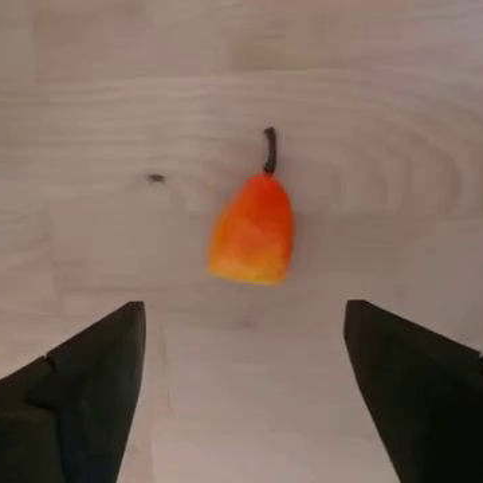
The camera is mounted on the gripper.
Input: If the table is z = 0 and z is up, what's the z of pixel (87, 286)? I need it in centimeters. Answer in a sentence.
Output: Pixel (87, 286) is 0.0 cm above the table.
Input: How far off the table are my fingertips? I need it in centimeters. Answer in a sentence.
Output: The fingertips are 5.4 cm off the table.
